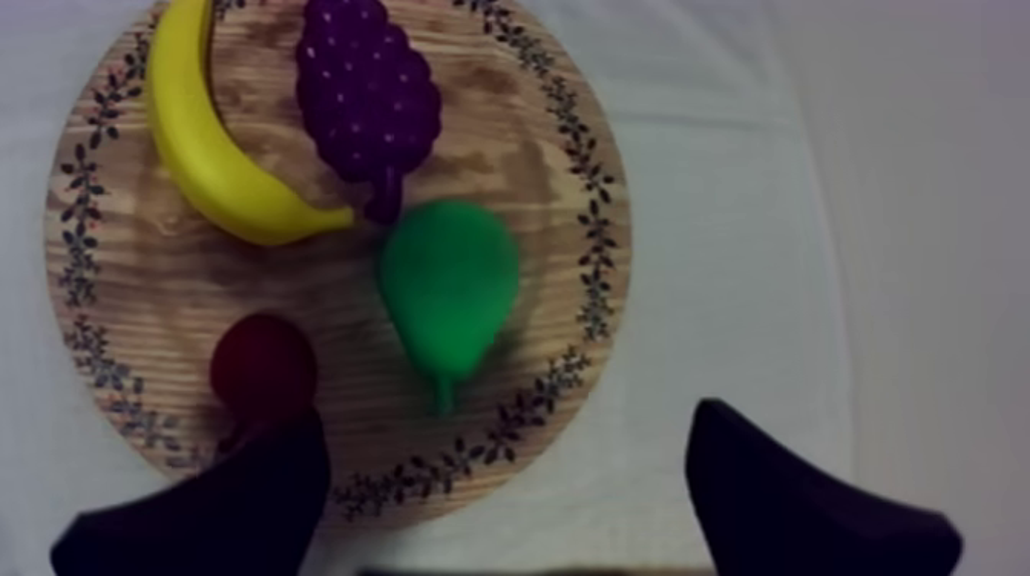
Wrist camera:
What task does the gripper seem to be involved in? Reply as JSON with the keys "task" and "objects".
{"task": "picking or placing", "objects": "toy fruit"}
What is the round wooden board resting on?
A white cloth
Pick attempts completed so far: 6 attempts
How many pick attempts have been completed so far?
So far, 6 attempts have been completed.
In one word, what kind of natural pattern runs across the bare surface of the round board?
Woodgrain
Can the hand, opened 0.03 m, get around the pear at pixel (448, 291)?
no
